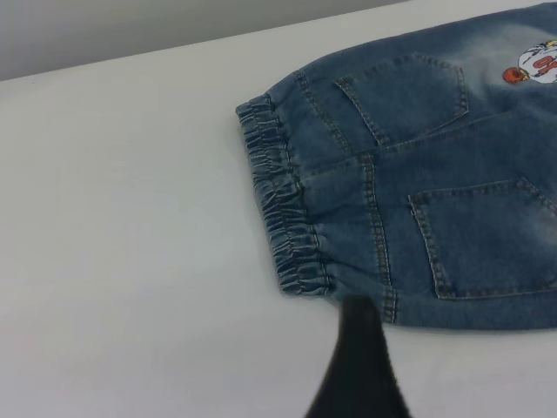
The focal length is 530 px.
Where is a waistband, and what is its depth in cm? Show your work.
Location: (283, 209)
Endpoints: (259, 204), (302, 192)
Apparent size = √((302 − 259)² + (204 − 192)²) = 45 px
Real size ≈ 4.5 cm
Distance from the camera = focal length × real size / apparent size = 530 × 4.5 / 45 = 53.0 cm
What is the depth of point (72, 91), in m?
0.68
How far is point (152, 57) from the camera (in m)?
0.71
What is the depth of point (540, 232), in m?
0.49
